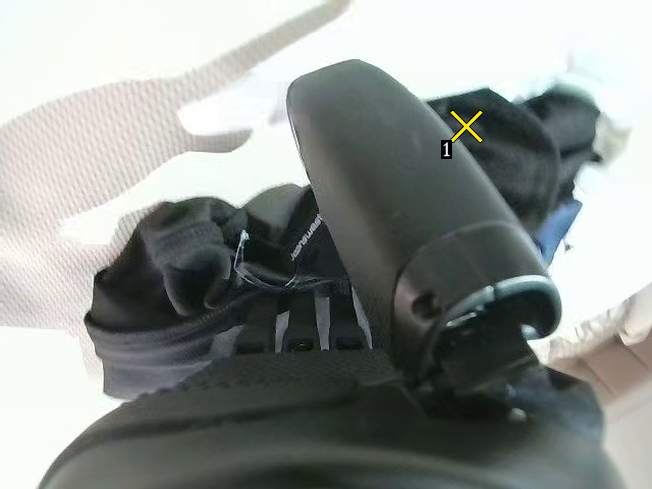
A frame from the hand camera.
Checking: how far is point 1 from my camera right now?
144 millimeters.
